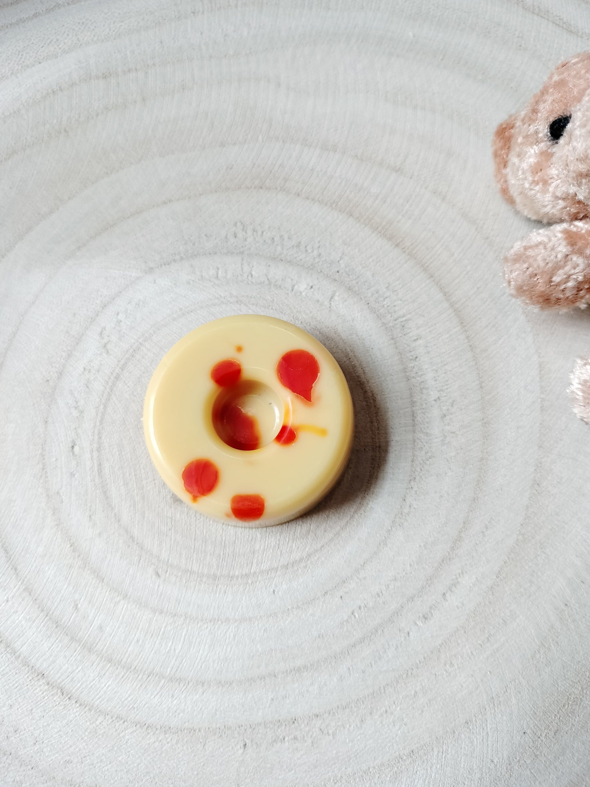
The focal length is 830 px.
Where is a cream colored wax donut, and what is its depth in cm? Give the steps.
Position in the image: (248, 420)
Endpoints: (181, 339), (316, 501)
Apparent span = √((316 − 181)² + (501 − 339)²) = 211 px
True span ≈ 4.3 cm
Depth = focal length × true span ÷ apparent span = 830 × 4.3 ÷ 211 = 16.9 cm
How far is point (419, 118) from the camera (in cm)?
18.7
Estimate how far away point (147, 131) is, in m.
0.186
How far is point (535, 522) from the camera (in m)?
0.173
